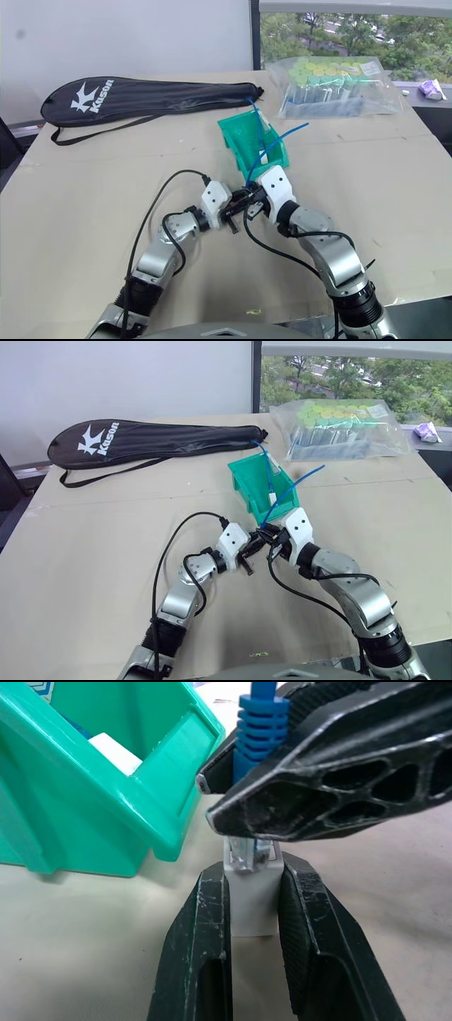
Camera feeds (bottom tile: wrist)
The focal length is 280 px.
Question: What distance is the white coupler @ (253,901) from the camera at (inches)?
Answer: around 3.3 in

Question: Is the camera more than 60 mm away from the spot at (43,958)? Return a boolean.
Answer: true

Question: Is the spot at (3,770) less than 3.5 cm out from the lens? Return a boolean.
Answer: false

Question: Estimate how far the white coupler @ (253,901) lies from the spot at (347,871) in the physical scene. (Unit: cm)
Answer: around 5.2 cm

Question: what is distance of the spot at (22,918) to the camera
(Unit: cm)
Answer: around 10.3 cm

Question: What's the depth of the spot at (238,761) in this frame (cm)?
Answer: around 6.0 cm

